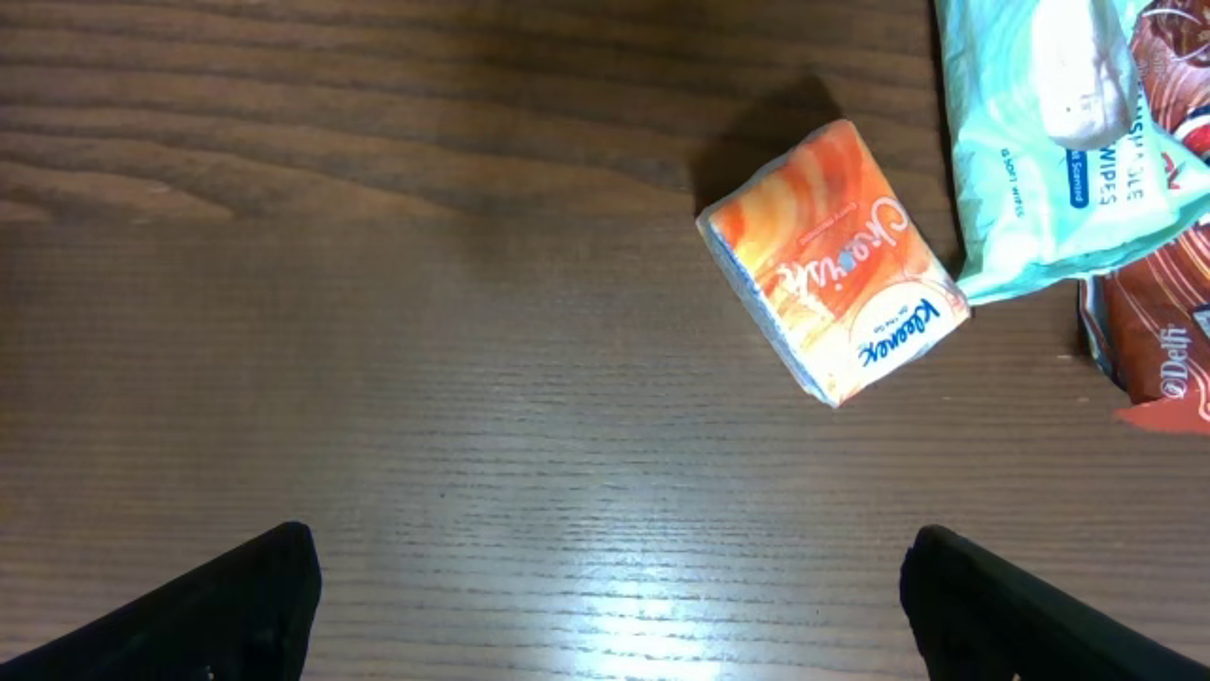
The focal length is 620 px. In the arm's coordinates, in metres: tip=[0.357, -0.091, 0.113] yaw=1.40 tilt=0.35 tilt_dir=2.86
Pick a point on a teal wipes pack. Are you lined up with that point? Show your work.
Teal wipes pack: pixel (1069, 210)
Where the gripper would land: (593, 401)
Gap right in the image ~ 0.139 m
Gap up in the image ~ 0.065 m
Image right, in the arm's axes = (cos(yaw), sin(yaw)) = (cos(1.40), sin(1.40)) = (0.170, 0.985)
Image up, in the arm's axes = (-sin(yaw), cos(yaw)) = (-0.985, 0.170)
Move = gap right * image right + gap up * image up = 0.139 * (0.170, 0.985) + 0.065 * (-0.985, 0.170) = (-0.040, 0.148) m
New position = tip + move = (0.357, -0.091) + (-0.040, 0.148) = (0.317, 0.057) m
Length of the move = sqrt((-0.040)**2 + 0.148**2) = 0.153 m
Lined up (within 0.02 m)? 0.153 >= 0.02, so no
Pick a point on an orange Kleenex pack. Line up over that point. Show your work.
Orange Kleenex pack: pixel (851, 296)
Where the gripper would land: (593, 401)
Gap right in the image ~ 0.076 m
Gap up in the image ~ 0.038 m
Image right, in the arm's axes = (cos(yaw), sin(yaw)) = (cos(1.40), sin(1.40)) = (0.170, 0.985)
Image up, in the arm's axes = (-sin(yaw), cos(yaw)) = (-0.985, 0.170)
Move = gap right * image right + gap up * image up = 0.076 * (0.170, 0.985) + 0.038 * (-0.985, 0.170) = (-0.025, 0.081) m
New position = tip + move = (0.357, -0.091) + (-0.025, 0.081) = (0.332, -0.010) m
Length of the move = sqrt((-0.025)**2 + 0.081**2) = 0.085 m
Lined up already (within 0.02 m)? 0.085 >= 0.02, so no
